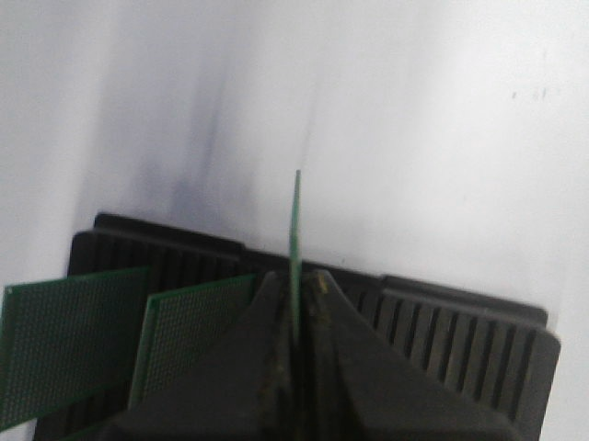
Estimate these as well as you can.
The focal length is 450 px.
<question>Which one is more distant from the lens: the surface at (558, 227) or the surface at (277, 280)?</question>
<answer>The surface at (558, 227)</answer>
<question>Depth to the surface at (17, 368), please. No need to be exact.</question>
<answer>About 18 centimetres</answer>
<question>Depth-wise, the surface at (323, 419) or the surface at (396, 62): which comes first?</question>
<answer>The surface at (323, 419)</answer>
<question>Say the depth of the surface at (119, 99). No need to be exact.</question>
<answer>About 29 centimetres</answer>
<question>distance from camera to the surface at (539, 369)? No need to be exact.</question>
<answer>About 22 centimetres</answer>
